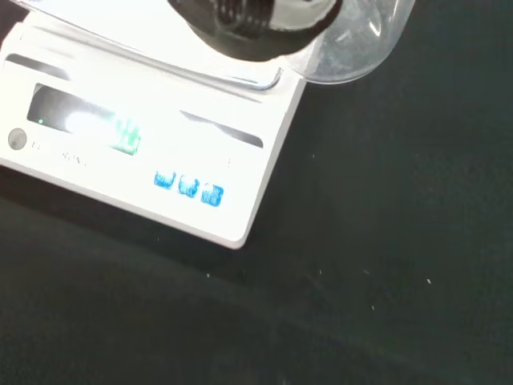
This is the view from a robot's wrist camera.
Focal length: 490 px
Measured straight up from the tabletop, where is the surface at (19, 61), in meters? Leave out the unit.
0.049
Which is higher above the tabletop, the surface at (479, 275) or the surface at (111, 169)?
surface at (111, 169)
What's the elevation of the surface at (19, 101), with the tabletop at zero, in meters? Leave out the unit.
0.037
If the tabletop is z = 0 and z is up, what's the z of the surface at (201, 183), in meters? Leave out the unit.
0.034
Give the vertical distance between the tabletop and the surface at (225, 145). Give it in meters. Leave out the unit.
0.047
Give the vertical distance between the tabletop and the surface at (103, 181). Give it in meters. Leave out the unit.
0.023
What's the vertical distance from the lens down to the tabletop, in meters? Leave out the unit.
0.318
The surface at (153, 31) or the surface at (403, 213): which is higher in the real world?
surface at (153, 31)
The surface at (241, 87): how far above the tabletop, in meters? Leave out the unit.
0.060
